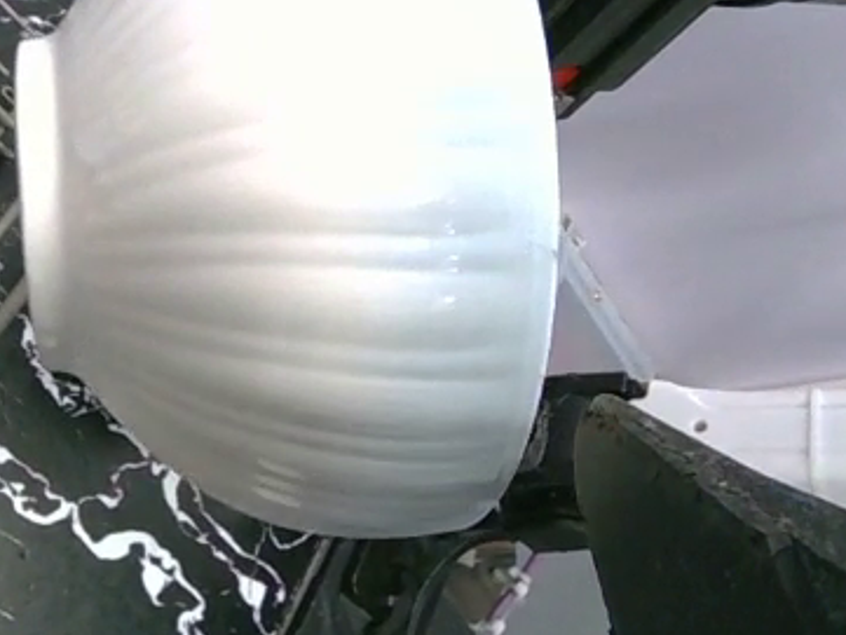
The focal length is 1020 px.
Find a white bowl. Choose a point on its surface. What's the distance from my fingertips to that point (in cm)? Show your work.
Where the fingertips would meet: pixel (270, 404), depth ≈ 14.9 cm
White bowl: pixel (287, 97), depth ≈ 12.2 cm
Ahead = object depth − fingertip depth = 12.2 − 14.9 = -2.7 cm
Right of the fingertips ≈ 0.2 cm
Down from the fingertips ≈ -4.0 cm
Total distance = √(ahead² + right² + down²) = √((-2.7)² + 0.2² + (-4.0)²) = 4.8 cm
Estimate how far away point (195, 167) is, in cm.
12.5
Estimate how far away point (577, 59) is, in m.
0.210
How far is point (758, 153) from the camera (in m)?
0.714
